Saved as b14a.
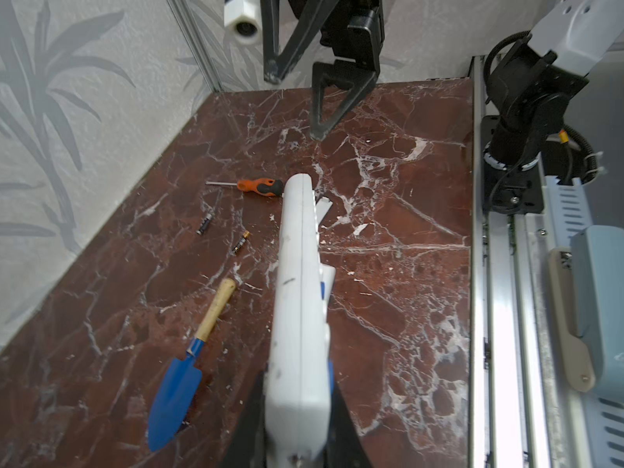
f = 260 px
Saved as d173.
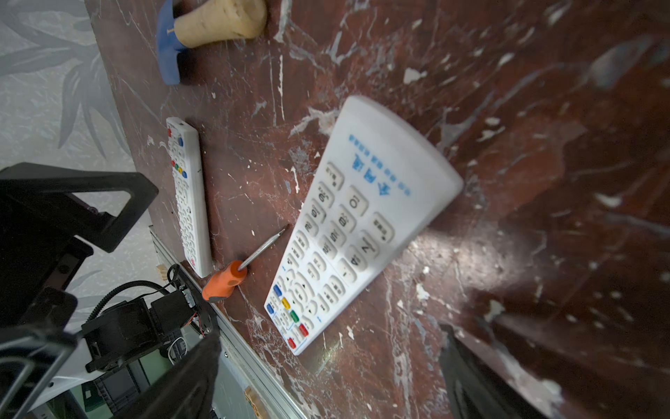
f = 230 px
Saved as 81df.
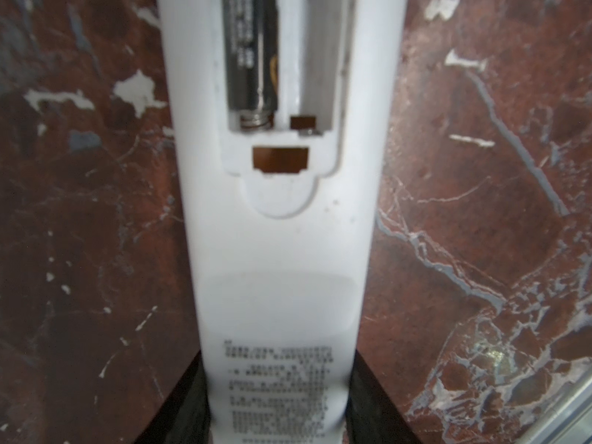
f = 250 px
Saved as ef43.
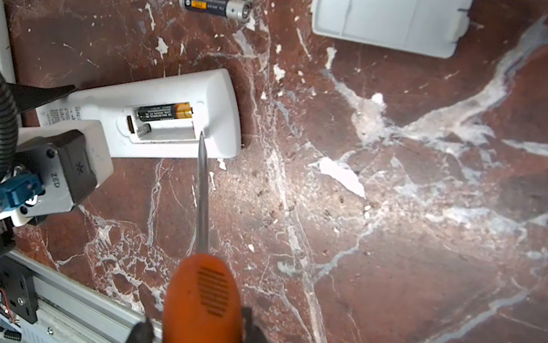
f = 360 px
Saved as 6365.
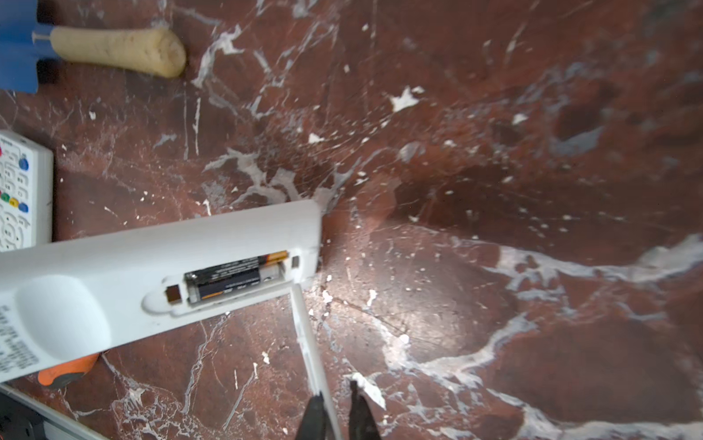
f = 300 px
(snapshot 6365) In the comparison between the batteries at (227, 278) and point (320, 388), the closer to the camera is point (320, 388).
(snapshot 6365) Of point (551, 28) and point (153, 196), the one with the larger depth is point (153, 196).
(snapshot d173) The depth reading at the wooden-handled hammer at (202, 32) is 14.8 centimetres.
